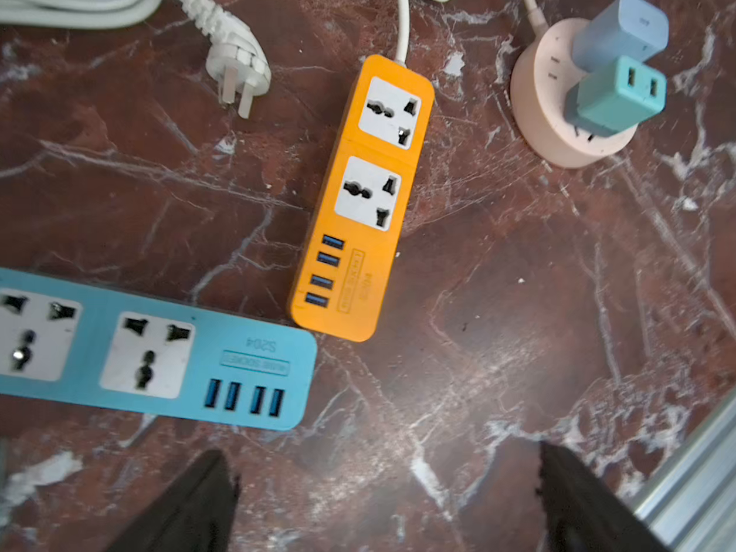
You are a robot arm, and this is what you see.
Straight-line distance, point (168, 159) to point (657, 241)?
Options: 37.9 cm | 19.9 cm
37.9 cm
distance camera point (657, 241)
Options: 20.5 cm | 51.9 cm | 32.6 cm | 82.5 cm
32.6 cm
Quick one: depth of point (315, 412)?
Options: 88.5 cm | 24.4 cm | 57.6 cm | 37.5 cm
24.4 cm
